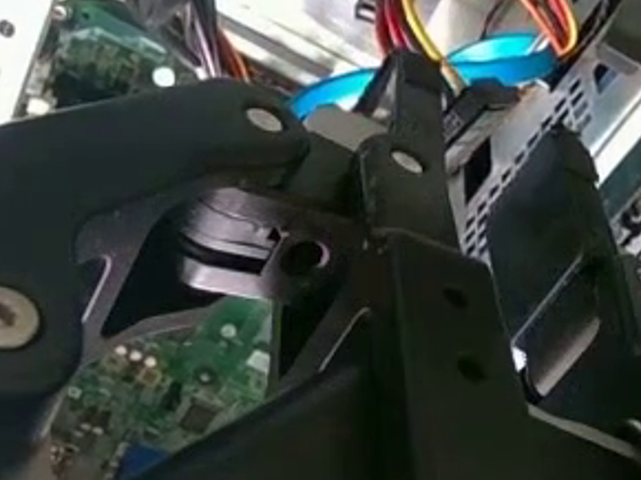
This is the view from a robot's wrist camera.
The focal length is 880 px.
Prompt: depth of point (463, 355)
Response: approximately 8 cm

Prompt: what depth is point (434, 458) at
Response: approximately 7 cm

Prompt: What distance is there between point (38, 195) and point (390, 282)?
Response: approximately 3 cm

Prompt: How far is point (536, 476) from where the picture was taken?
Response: approximately 7 cm

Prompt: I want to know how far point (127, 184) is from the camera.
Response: approximately 9 cm

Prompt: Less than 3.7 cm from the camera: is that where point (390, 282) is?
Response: no

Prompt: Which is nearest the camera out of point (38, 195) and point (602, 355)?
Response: point (38, 195)

